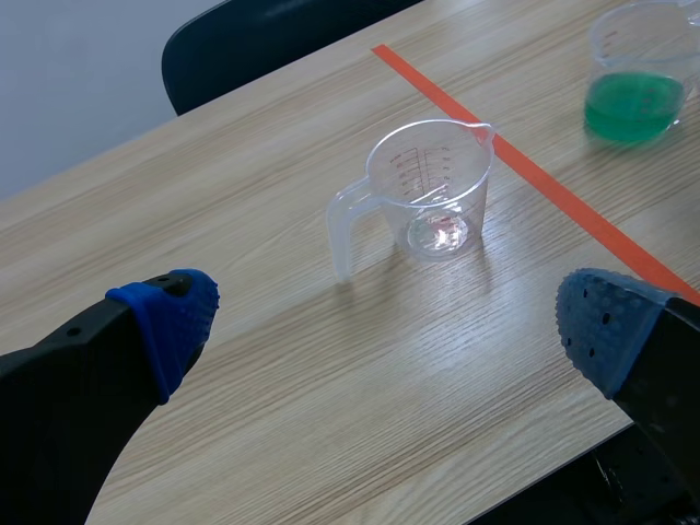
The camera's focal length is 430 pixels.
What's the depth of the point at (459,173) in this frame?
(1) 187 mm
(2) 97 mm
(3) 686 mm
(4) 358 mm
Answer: (4) 358 mm
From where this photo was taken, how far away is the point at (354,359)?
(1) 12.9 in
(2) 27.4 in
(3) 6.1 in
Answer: (1) 12.9 in
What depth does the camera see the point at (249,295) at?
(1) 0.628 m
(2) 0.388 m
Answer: (2) 0.388 m
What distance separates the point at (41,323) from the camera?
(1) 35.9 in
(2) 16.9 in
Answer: (2) 16.9 in
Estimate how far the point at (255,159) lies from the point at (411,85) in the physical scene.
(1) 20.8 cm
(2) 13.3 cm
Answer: (1) 20.8 cm
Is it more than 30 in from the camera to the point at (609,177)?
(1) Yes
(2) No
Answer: (2) No
